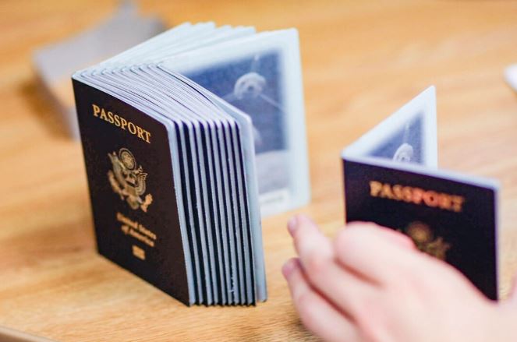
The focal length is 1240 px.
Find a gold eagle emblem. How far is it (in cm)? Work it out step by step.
Location: (129, 179)
Edges: (115, 152), (143, 211)
Size in the image = sqrt((143 - 115)**2 + (211 - 152)**2) = 65 px
Physical size ~ 4.2 cm
Depth = focal length * physical size / size in the image = 1240 * 4.2 / 65 = 80.1 cm
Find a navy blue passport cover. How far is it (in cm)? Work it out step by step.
Location: (131, 190)
Edges: (97, 89), (181, 301)
Size in the image = sqrt((181 - 97)**2 + (301 - 89)**2) = 228 px
Physical size ~ 14.5 cm
Depth = focal length * physical size / size in the image = 1240 * 14.5 / 228 = 78.9 cm
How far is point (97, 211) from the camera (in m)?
0.834
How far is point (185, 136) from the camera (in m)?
0.735
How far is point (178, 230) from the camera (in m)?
0.759
